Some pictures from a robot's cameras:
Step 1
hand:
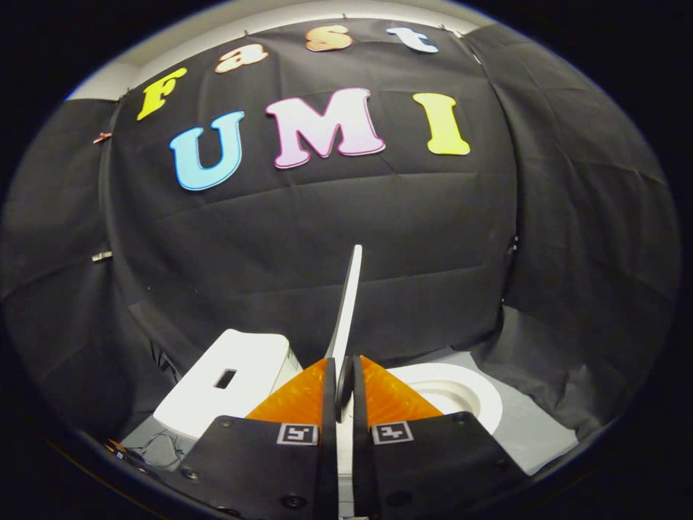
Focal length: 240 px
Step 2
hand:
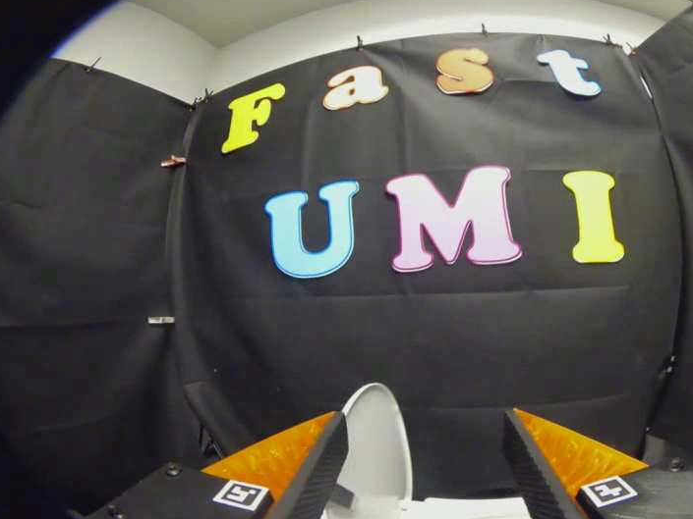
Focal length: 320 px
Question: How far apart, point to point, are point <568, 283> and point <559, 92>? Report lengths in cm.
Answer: 71.9 cm.

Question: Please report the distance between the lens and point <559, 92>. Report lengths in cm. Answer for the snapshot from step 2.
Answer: 73.2 cm.

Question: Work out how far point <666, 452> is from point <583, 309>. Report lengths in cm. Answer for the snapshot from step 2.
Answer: 71.7 cm.

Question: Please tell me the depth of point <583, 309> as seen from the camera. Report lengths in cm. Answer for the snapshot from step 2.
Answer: 66.2 cm.

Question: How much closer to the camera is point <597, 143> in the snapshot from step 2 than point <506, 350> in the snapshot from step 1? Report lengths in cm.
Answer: 17.3 cm.

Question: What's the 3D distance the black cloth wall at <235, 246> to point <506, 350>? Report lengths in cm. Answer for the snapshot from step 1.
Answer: 126.3 cm.

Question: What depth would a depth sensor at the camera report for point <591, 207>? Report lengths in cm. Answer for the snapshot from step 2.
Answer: 67.7 cm.

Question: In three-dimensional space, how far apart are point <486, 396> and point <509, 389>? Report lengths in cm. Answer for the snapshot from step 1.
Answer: 60.1 cm.

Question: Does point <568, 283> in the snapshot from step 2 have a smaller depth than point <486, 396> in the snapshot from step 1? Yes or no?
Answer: No.

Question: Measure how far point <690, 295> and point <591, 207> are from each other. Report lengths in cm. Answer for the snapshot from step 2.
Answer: 44.5 cm.

